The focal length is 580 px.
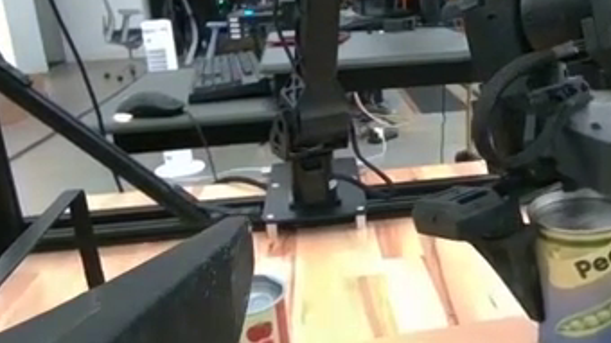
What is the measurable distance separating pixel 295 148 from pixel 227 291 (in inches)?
23.91

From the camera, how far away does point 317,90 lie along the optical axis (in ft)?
2.151

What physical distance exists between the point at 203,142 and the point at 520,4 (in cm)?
79.7

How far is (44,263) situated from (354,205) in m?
0.357

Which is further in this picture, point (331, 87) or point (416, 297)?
point (331, 87)

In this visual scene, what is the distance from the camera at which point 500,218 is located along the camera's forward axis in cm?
33.3

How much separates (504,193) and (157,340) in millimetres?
303

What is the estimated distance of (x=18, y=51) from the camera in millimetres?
4817

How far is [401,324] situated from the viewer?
50.9 cm

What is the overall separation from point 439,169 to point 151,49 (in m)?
2.632

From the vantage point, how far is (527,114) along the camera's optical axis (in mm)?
336

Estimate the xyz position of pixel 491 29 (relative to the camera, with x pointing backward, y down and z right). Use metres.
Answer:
(-0.339, -0.087, 0.114)

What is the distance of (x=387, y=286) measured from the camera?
1.878 ft

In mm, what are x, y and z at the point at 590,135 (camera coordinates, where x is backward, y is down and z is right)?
(-304, -20, 159)

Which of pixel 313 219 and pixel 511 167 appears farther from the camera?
pixel 313 219

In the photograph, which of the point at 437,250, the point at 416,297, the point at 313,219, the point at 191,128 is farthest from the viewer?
the point at 191,128

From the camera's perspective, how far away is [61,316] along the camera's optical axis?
73 millimetres

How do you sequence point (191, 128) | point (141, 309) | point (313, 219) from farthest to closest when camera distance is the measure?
point (191, 128) > point (313, 219) > point (141, 309)

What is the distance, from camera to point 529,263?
34.5cm

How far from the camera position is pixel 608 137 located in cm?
29.9

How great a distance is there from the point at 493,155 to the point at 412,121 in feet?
10.914

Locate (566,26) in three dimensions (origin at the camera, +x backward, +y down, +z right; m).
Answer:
(-0.290, -0.078, 0.140)

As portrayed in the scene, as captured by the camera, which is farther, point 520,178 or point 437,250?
point 437,250
